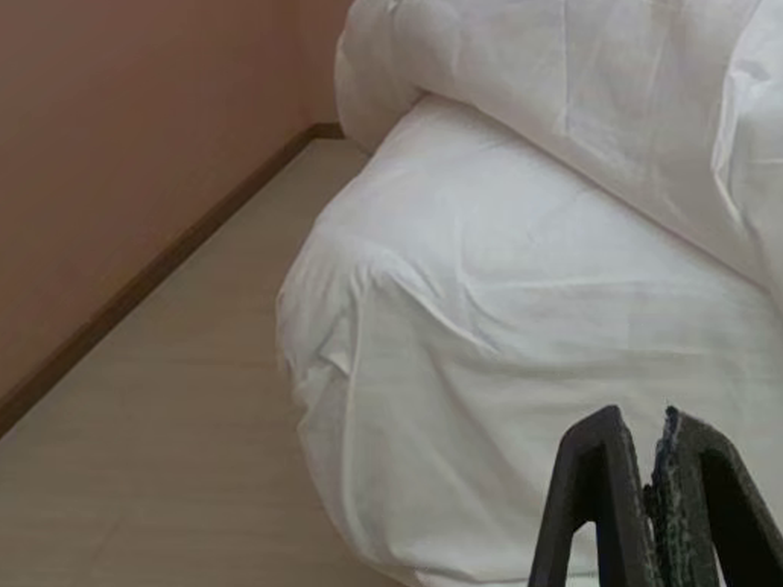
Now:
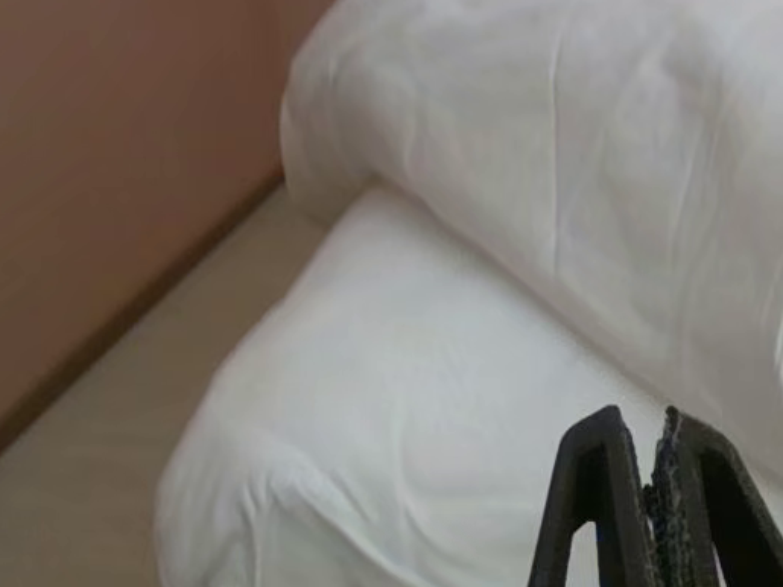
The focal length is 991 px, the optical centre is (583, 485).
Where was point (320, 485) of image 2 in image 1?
[404, 270]
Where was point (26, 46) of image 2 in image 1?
[90, 13]
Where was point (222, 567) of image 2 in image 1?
[332, 337]
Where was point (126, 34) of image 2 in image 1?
[171, 6]
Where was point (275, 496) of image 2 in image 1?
[373, 279]
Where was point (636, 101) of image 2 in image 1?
[622, 12]
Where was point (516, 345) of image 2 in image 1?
[537, 185]
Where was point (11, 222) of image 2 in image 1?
[77, 168]
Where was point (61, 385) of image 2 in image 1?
[117, 317]
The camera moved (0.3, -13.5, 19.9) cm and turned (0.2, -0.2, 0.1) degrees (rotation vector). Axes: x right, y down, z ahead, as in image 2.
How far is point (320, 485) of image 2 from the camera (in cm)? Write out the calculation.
Match in image 1: (404, 270)
Lens distortion: small
Corrected for the turn = (404, 270) rotated by (-0.2, 0.2, -0.1) degrees = (407, 274)
Disparity in y = 274 - 485 = -211 px
Pixels from centre = 274 - 485 = -211 px
Depth = (focal length * move down - pixels from centre * move ahead) / disparity = (991 * (-13.5) - (-211) * 19.9) / (-211) = (-13378.5 - (-4198.9)) / (-211) = -9179.6 / (-211) = 43.5 cm
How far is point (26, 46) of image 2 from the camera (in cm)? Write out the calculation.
Match in image 1: (90, 13)
Lens distortion: small
Corrected for the turn = (90, 13) rotated by (-0.2, 0.2, -0.1) degrees = (94, 19)
Disparity in x = 94 - 26 = 68 px
Pixels from centre = 94 - 583 = -489 px
Depth = (focal length * move right - pixels from centre * move ahead) / disparity = (991 * 0.3 - (-489) * 19.9) / 68 = (297.3 - (-9731.1)) / 68 = 10028.4 / 68 = 147.5 cm
